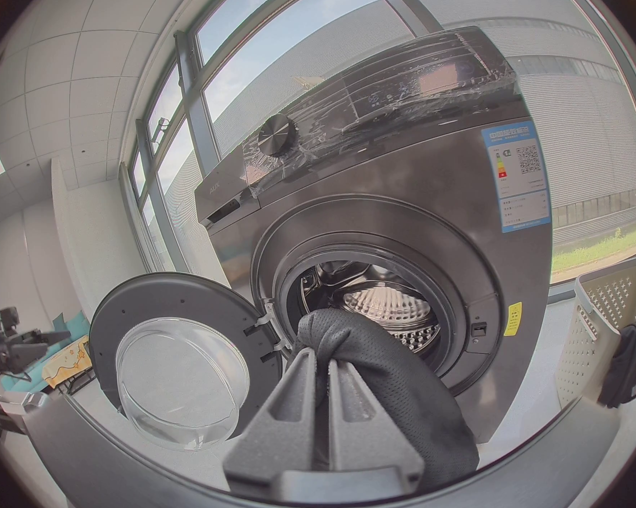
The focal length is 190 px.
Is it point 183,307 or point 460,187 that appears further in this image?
point 183,307

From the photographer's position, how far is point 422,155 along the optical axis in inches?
6.51

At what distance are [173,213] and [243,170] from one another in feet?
7.97

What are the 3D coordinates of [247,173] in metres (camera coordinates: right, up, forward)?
(-0.114, 0.131, 0.277)

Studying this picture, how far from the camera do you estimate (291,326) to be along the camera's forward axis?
38.3 cm

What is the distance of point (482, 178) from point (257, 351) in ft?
1.55

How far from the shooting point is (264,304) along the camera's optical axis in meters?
0.40

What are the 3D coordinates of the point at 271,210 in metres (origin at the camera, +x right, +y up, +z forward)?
(-0.073, 0.069, 0.286)

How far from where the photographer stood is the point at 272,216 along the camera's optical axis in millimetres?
290

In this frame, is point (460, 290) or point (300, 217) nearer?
point (460, 290)

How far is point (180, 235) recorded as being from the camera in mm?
1988

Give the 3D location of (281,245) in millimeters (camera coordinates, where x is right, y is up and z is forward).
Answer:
(-61, 14, 312)

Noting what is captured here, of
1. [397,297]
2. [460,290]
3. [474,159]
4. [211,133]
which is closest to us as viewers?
[474,159]

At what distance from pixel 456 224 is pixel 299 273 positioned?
24.0 cm

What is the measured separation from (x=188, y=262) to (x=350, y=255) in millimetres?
2462

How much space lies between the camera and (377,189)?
20.4 centimetres

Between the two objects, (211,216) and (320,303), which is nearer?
(211,216)

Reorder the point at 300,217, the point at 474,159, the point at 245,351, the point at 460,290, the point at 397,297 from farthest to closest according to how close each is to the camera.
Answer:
the point at 397,297 → the point at 245,351 → the point at 300,217 → the point at 460,290 → the point at 474,159

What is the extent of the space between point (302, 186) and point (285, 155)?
49 millimetres

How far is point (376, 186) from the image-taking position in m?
0.20

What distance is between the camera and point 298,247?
297 millimetres

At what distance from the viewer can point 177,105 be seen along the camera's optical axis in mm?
1238

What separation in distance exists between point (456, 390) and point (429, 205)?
0.33 meters
